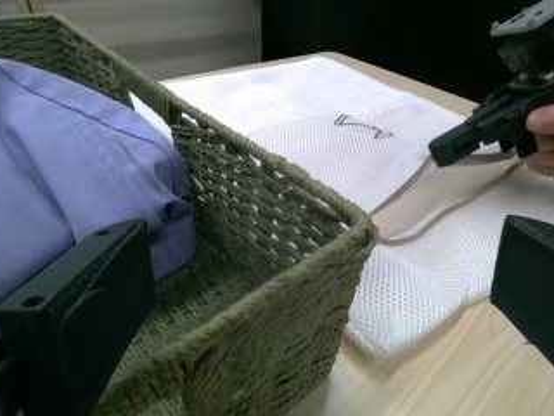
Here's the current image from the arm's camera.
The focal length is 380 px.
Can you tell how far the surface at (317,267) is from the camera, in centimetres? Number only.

12.9

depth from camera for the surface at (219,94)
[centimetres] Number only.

51.1

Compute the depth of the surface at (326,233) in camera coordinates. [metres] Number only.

0.164

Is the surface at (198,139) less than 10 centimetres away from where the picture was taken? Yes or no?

No.

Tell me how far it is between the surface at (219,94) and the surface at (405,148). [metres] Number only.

0.256

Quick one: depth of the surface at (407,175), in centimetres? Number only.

39.0

